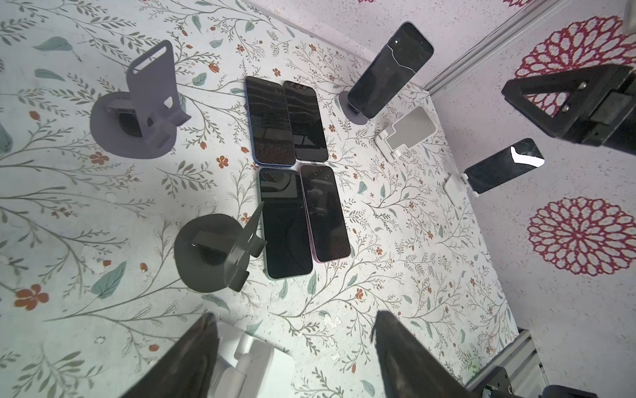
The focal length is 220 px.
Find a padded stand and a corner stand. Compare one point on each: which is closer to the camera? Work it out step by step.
Padded stand: at (215, 246), depth ~ 22.5 cm
Corner stand: at (354, 115), depth ~ 49.5 cm
Compare the depths: 22.5 < 49.5
Closer: padded stand
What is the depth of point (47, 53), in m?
0.241
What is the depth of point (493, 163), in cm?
55.7
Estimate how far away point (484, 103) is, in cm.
68.5
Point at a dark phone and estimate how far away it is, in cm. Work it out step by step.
Pixel: (405, 54)
Edge pixels: (375, 58), (405, 84)
Apparent size = sqrt((405 - 375)**2 + (84 - 58)**2) = 40 px
Real size ~ 7.0 cm
Depth = focal length * real size / apparent size = 220 * 7.0 / 40 = 38.5 cm
